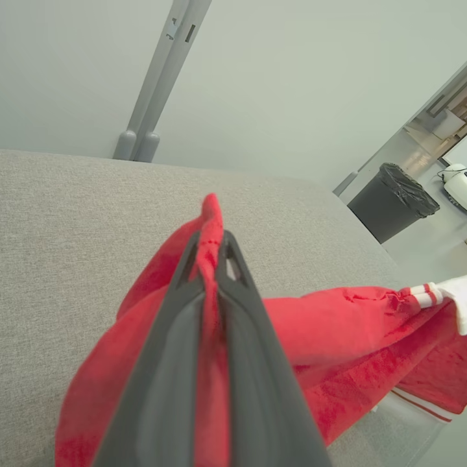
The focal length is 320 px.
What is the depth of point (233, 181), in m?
0.578
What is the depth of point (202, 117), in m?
0.809
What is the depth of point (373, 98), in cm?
101.0
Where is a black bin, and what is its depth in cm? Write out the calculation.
Location: (393, 202)
Edge pixels: (369, 181), (409, 224)
Size in the image = √((409 − 369)² + (224 − 181)²) = 59 px
Physical size ≈ 23.6 cm
Distance from the camera = focal length × physical size / size in the image = 320 × 23.6 / 59 = 128.0 cm
